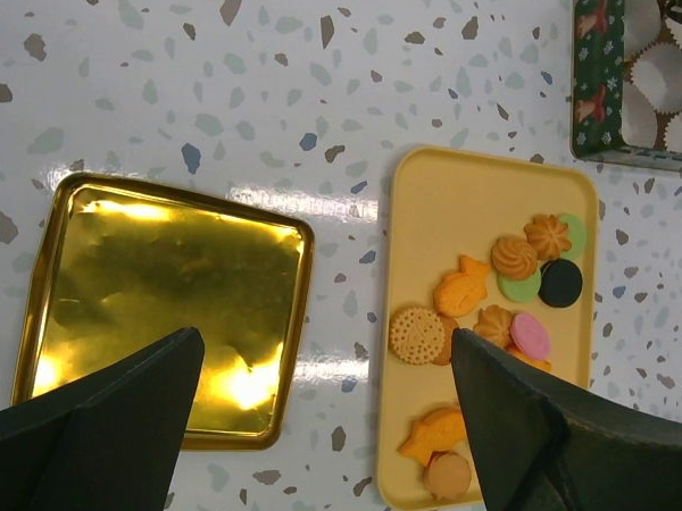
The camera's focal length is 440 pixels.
- closer to viewer pixel (x=217, y=101) vs pixel (x=8, y=434): pixel (x=8, y=434)
- 3D dist pixel (x=94, y=438) to the speckled tabletop at (x=263, y=89): 30 cm
- camera depth of the speckled tabletop at (x=263, y=89): 34 cm
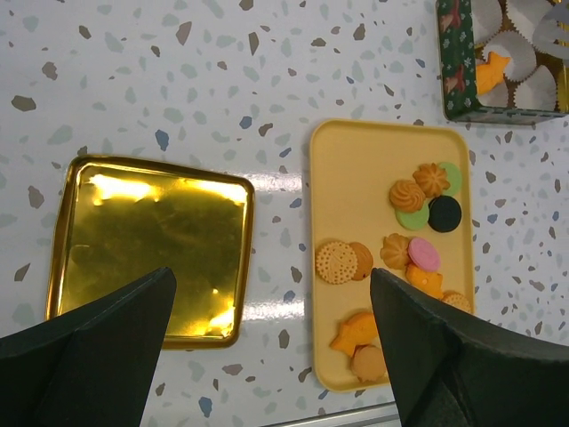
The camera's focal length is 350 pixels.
- closer to viewer the tin at (x=458, y=62) vs the gold lid at (x=148, y=241): the gold lid
- 3D dist the gold lid at (x=148, y=241) to the fish-shaped orange cookie at (x=491, y=71): 46 cm
- camera depth of pixel (x=496, y=105): 44 cm
